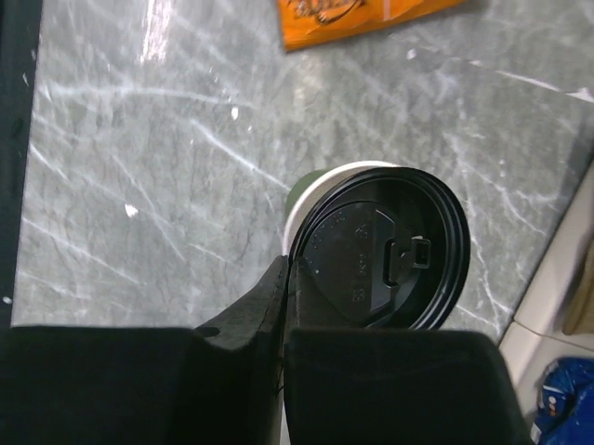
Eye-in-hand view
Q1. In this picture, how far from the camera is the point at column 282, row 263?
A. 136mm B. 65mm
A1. A

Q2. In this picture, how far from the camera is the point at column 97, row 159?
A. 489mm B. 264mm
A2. B

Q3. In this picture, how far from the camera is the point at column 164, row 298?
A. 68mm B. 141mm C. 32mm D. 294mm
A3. D

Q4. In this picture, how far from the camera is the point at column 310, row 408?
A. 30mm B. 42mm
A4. A

